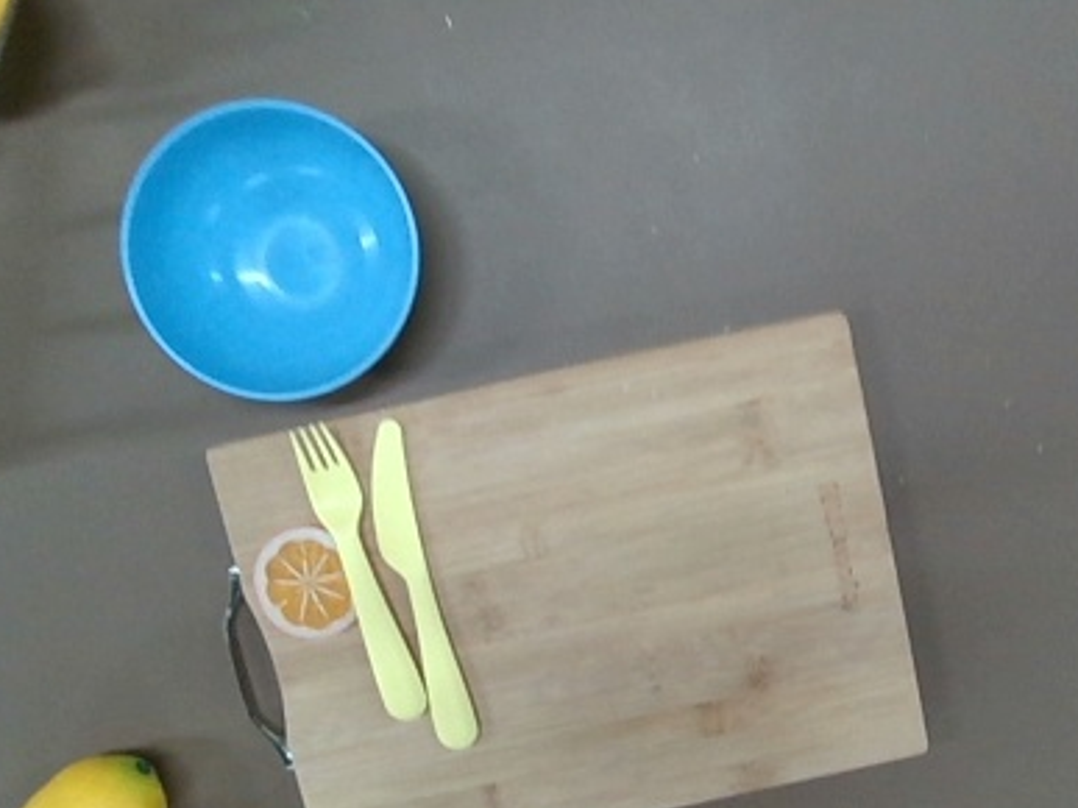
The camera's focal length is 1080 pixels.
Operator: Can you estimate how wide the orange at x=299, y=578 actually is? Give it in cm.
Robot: approximately 4.6cm
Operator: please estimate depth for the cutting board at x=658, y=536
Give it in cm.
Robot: approximately 55.1cm
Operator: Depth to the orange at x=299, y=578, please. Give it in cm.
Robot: approximately 54.5cm
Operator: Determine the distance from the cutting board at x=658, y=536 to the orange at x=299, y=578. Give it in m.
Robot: approximately 0.183m
